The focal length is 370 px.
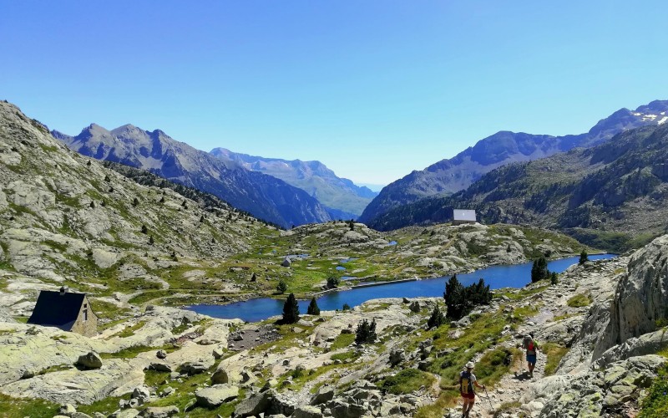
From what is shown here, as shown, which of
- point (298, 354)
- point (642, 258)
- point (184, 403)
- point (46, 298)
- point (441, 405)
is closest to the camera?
point (642, 258)

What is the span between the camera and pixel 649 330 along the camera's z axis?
1856 cm

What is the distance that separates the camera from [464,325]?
165 ft

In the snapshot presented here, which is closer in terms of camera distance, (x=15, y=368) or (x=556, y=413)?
(x=556, y=413)

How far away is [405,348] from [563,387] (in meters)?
30.9

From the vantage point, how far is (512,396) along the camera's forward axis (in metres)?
24.6

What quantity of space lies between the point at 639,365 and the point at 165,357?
63167 millimetres

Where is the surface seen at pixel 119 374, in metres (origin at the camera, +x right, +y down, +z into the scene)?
(-26.80, 20.74, 46.59)

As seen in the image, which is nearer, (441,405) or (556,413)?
(556,413)

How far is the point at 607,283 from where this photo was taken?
154 ft

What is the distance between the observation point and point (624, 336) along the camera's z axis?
20047 millimetres

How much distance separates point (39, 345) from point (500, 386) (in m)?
53.8

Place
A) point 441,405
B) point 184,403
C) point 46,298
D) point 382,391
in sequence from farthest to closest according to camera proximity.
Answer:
point 46,298
point 184,403
point 382,391
point 441,405

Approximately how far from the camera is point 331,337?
233ft

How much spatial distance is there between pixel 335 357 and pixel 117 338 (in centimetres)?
4140

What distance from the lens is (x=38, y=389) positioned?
39.0 m

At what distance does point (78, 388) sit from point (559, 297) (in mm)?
60970

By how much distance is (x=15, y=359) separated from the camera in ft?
142

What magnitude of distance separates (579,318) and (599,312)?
11704mm

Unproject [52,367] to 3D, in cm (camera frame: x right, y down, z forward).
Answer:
(-3380, 1898, 4466)

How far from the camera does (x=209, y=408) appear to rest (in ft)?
117

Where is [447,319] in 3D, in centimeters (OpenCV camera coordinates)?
(1858, 1816, 6112)

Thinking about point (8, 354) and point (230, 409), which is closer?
point (230, 409)
